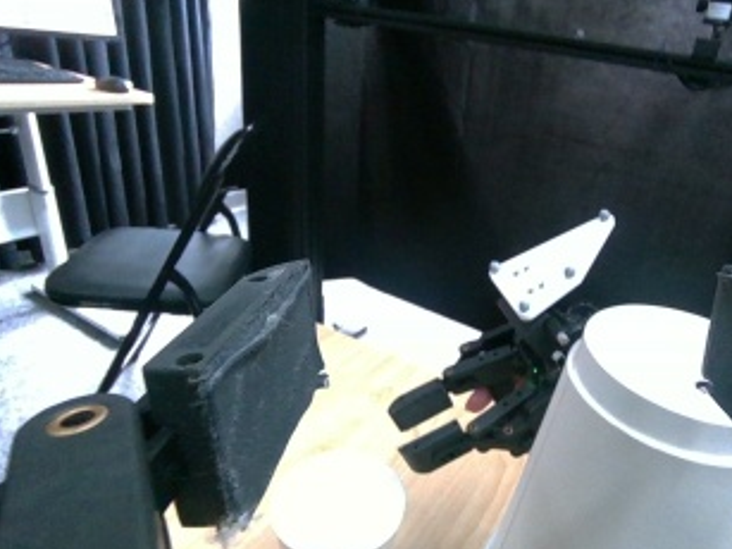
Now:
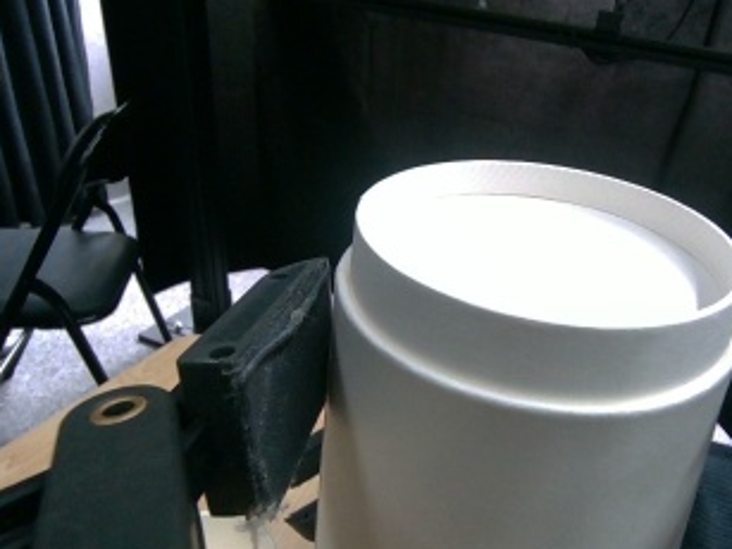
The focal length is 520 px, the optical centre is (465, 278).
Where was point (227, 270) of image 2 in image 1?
[322, 277]
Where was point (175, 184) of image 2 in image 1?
[285, 196]
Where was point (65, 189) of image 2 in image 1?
[205, 193]
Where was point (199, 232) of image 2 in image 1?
[301, 240]
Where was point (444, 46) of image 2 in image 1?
[540, 72]
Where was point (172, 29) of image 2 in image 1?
[296, 58]
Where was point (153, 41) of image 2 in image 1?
[279, 68]
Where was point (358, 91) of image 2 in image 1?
[455, 114]
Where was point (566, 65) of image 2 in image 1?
[659, 91]
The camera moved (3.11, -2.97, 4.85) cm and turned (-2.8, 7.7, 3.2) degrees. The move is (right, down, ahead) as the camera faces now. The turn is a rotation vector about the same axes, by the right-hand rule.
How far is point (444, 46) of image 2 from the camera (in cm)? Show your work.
In image 1: (540, 72)
Lens distortion: small
Corrected for the turn = (540, 72) rotated by (2.8, -7.7, -3.2) degrees = (458, 42)
Disparity in x = 458 - 444 = 14 px
Pixels from centre = 458 - 465 = -7 px
Depth = (focal length * move right - pixels from centre * move ahead) / disparity = (520 * 3.11 - (-7) * 4.85) / 14 = (1617.2 - (-33.95)) / 14 = 1651.15 / 14 = 117.9 cm
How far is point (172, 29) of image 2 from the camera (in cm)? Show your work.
In image 1: (296, 58)
Lens distortion: small
Corrected for the turn = (296, 58) rotated by (2.8, -7.7, -3.2) degrees = (196, 26)
Disparity in x = 196 - 172 = 24 px
Pixels from centre = 196 - 465 = -269 px
Depth = (focal length * move right - pixels from centre * move ahead) / disparity = (520 * 3.11 - (-269) * 4.85) / 24 = (1617.2 - (-1304.65)) / 24 = 2921.85 / 24 = 121.7 cm
